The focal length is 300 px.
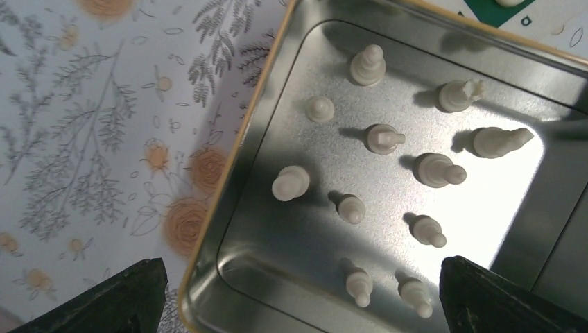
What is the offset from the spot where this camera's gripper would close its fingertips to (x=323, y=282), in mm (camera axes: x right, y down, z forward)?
(16, 40, 95)

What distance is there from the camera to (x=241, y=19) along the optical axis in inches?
7.49

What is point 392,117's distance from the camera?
0.18 m

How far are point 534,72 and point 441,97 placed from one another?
1.70 inches

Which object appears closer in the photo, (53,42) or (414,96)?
(414,96)

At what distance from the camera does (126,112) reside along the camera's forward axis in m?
0.20

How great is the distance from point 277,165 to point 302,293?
0.08 metres

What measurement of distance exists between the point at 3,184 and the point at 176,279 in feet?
0.48

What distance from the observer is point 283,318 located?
0.631 ft

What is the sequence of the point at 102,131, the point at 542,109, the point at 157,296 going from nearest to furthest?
the point at 157,296 < the point at 542,109 < the point at 102,131

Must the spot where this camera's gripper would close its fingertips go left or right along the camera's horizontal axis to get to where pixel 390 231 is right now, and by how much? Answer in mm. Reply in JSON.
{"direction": "right", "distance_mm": 57}

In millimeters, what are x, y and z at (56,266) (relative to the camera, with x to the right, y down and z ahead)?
(-173, 73, 216)

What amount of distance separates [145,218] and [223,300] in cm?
8.0

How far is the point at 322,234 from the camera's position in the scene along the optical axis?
0.19m

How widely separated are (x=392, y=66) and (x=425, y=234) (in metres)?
0.10

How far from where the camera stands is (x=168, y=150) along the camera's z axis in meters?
0.20

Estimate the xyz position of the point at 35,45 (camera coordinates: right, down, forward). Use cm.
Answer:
(-18.1, -8.4, 20.8)

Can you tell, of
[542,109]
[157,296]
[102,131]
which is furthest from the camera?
[102,131]

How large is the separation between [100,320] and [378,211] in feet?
0.49

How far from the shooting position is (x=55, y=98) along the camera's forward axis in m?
0.21

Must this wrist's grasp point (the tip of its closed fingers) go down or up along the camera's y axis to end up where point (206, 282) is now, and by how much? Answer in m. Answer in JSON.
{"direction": "down", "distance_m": 0.035}

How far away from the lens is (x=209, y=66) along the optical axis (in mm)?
194

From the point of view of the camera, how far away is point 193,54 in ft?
0.64

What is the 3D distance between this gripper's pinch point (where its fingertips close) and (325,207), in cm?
9.4

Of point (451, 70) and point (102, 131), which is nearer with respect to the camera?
point (451, 70)

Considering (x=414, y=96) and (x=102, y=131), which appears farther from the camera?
(x=102, y=131)

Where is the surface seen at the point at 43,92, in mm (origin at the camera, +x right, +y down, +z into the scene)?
(-177, -51, 209)
